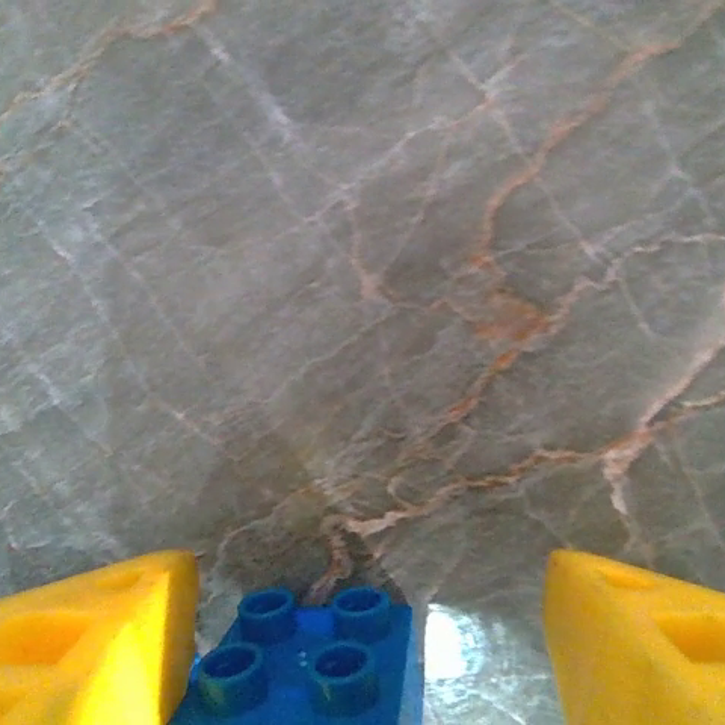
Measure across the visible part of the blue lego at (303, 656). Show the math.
True size ≈ 3.1 cm
Edge pixels: (204, 656), (416, 656)
Size in the image = 416 − 204 = 212 px
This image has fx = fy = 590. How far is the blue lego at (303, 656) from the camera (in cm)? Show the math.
Depth = focal length × true size ÷ size in the image = 590 × 3.1 ÷ 212 = 8.6 cm
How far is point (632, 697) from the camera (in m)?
0.065
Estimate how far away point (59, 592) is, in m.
0.075
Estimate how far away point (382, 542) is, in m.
0.102
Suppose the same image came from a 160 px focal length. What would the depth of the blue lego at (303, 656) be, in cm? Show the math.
Depth = focal length × true size ÷ size in the image = 160 × 3.1 ÷ 212 = 2.3 cm
